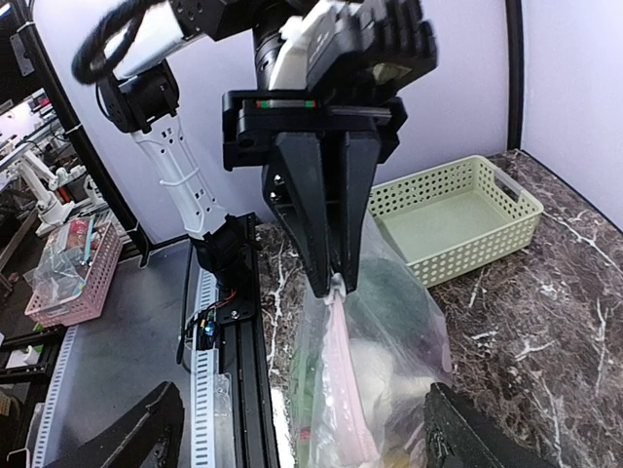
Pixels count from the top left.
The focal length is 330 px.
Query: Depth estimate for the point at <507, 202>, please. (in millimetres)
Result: 538 millimetres
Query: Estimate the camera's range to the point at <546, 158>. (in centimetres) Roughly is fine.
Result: 65 centimetres
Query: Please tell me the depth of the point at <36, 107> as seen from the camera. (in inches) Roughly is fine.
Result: 126 inches
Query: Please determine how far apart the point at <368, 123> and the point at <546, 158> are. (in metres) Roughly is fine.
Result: 0.76 metres
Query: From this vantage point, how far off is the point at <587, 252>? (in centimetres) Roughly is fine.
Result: 45 centimetres
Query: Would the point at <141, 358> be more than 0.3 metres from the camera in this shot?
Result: Yes
